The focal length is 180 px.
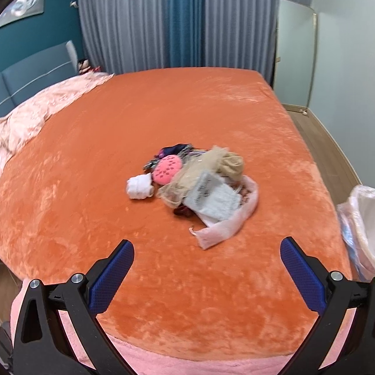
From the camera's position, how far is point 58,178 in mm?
482

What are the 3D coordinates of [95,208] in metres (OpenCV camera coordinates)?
(-0.221, 0.050, 0.385)

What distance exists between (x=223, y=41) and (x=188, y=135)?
1.72 m

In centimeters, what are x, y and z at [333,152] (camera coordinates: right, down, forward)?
(131.2, -32.3, 121.1)

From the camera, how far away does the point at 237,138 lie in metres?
0.53

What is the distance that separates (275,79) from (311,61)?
0.55 m

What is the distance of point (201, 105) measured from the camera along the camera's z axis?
28.21 inches

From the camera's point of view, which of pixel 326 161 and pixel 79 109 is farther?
pixel 326 161

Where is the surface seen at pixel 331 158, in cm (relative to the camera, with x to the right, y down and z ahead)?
(122.8, -24.8, 115.5)

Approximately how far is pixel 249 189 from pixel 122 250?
0.31 metres

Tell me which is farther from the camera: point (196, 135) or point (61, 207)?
point (196, 135)

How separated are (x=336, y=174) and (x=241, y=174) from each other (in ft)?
4.10

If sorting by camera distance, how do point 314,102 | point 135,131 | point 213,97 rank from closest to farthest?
1. point 135,131
2. point 213,97
3. point 314,102

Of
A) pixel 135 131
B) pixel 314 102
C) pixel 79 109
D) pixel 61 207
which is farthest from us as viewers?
pixel 314 102

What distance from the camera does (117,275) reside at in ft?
0.30

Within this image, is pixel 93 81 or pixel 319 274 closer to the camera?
pixel 319 274

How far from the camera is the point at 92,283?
2.73 inches

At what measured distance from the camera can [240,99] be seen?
748mm

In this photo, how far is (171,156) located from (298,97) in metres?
2.18

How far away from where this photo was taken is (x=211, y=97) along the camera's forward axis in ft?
2.53

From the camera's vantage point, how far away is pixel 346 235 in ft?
0.86

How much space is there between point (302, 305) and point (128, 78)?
1745 mm

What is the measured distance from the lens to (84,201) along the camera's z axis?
40.2 cm
